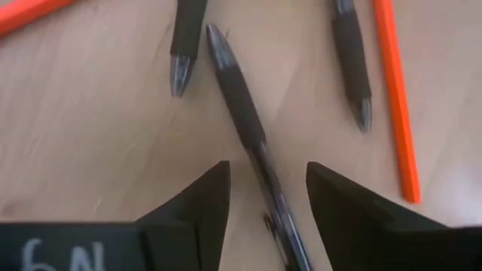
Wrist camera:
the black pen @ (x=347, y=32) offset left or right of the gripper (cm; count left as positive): -3.6
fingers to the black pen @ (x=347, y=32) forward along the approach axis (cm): 2.0
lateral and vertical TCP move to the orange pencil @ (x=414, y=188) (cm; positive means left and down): -7.7, 1.3
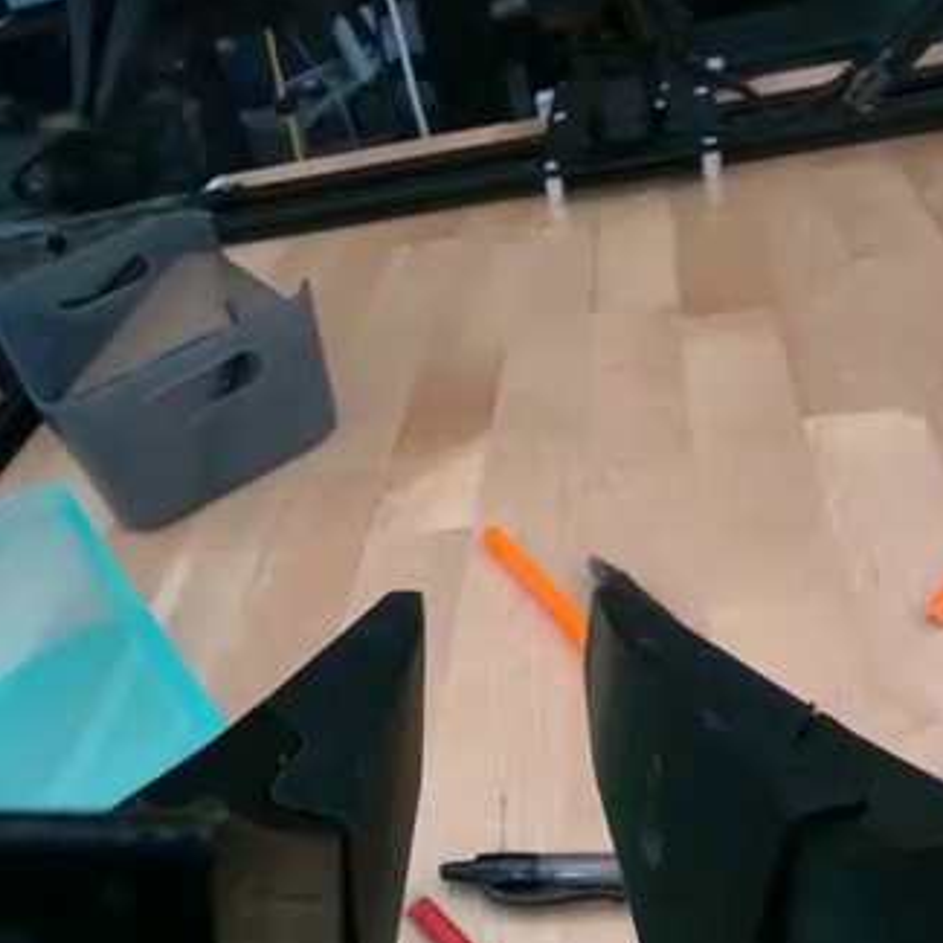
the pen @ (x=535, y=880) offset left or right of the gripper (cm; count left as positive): -2.1
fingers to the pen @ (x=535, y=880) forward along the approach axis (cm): 11.5
